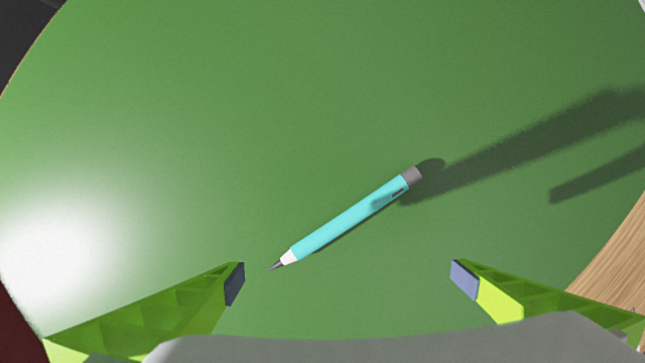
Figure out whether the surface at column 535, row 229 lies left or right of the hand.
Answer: Right
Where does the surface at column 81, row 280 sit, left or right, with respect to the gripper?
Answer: Left
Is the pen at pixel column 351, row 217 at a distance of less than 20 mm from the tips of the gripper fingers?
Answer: No
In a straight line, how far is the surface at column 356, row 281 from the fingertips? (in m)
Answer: 0.05 m
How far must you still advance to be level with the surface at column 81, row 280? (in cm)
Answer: 5 cm
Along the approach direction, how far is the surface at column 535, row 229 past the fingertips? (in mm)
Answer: 44 mm
